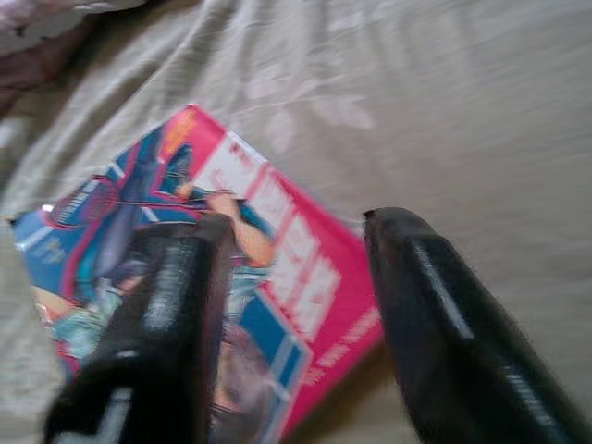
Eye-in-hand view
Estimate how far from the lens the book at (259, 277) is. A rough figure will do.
18 cm
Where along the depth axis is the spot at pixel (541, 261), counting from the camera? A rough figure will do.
15 cm
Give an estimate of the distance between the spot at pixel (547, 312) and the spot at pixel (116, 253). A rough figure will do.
21 cm
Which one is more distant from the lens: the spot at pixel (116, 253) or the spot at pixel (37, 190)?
the spot at pixel (37, 190)
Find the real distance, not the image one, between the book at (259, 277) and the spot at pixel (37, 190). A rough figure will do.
20 cm
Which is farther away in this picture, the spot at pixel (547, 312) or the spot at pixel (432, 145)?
the spot at pixel (432, 145)
